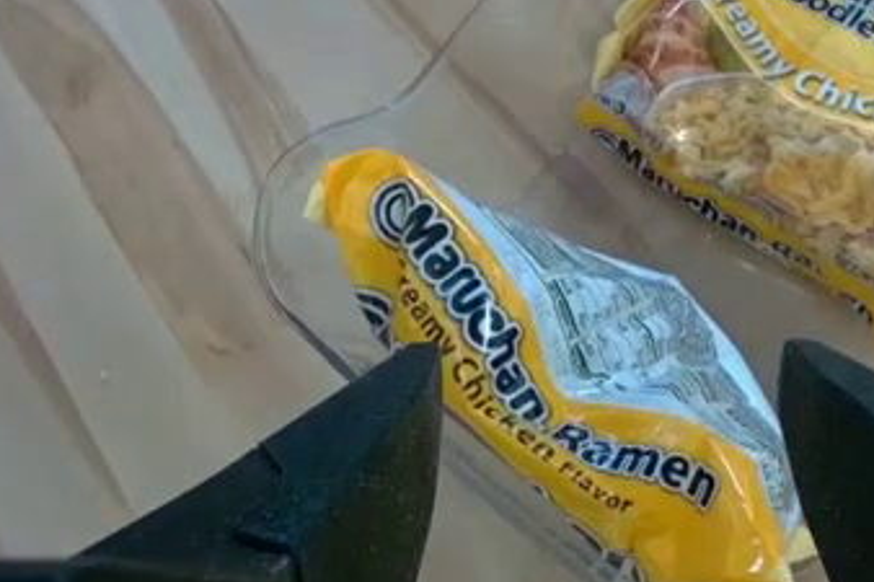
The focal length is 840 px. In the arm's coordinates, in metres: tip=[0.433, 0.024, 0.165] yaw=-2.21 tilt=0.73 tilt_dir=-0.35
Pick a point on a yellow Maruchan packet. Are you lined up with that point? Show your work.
Yellow Maruchan packet: at (598, 381)
Spot straight below the gripper: (677, 434)
Gap right in the image ≈ -0.018 m
Gap up in the image ≈ 0.014 m
Image right, in the arm's axes = (cos(yaw), sin(yaw)) = (cos(-2.21), sin(-2.21)) = (-0.597, -0.803)
Image up, in the arm's axes = (-sin(yaw), cos(yaw)) = (0.803, -0.597)
Move = gap right × image right + gap up × image up = -0.018 × (-0.597, -0.803) + 0.014 × (0.803, -0.597) = (0.022, 0.006) m
Goal = tip + move = (0.433, 0.024) + (0.022, 0.006) = (0.455, 0.030) m
Distance to move = √(0.022² + 0.006²) = 0.023 m
Lined up (within 0.02 m)? 0.023 ≥ 0.02, so no
